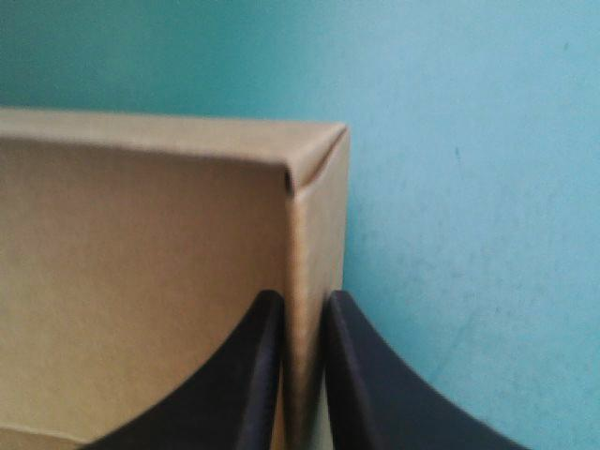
Q: Tell me how far into the scene the spot at pixel (537, 14) sits, measured from the camera.
a. 25.1 cm
b. 15.4 cm
A: a
Q: How far are the spot at pixel (462, 95) and the spot at pixel (500, 351) from each other?
a. 13.1 cm
b. 28.6 cm
c. 62.2 cm
d. 6.0 cm
A: a
Q: How far is the spot at pixel (418, 34) located from the spot at pixel (598, 322)?
a. 17.2 cm
b. 37.4 cm
c. 7.9 cm
A: a
Q: how far is it the spot at pixel (537, 14) to the spot at pixel (482, 21)
a. 1.6 cm
b. 2.9 cm
c. 5.1 cm
A: b
Q: Give the depth of the spot at pixel (598, 322) relative to the camera.
a. 58.3 cm
b. 13.7 cm
c. 22.2 cm
d. 36.0 cm
A: c
Q: Judge whether the spot at pixel (500, 351) lies more than 50 cm away from the camera.
a. Yes
b. No
A: b
Q: How far does the spot at pixel (482, 21) lie from the point of view of this shot?
a. 25.4 cm
b. 39.2 cm
A: a
